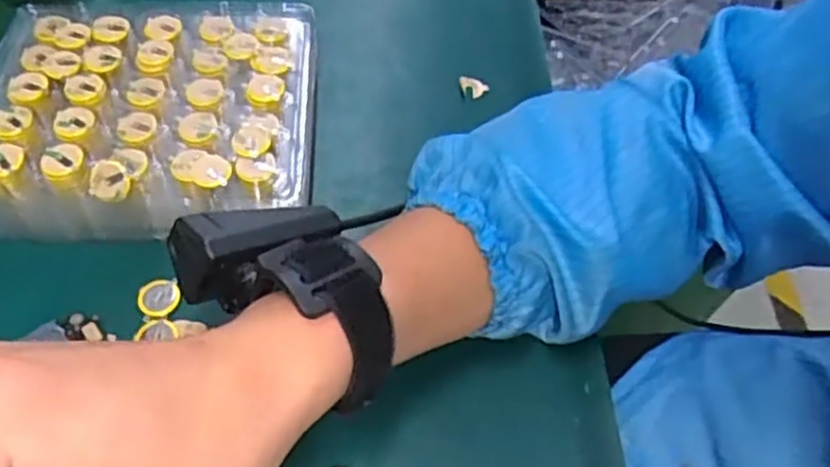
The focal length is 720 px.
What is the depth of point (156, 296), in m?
0.350
